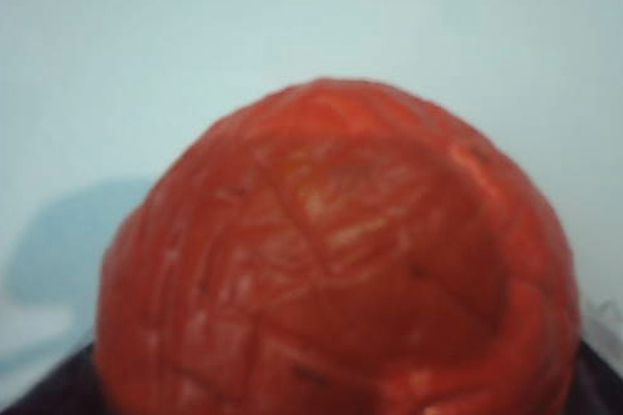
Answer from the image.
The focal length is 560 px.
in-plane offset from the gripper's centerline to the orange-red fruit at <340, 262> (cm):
0 right and 3 up
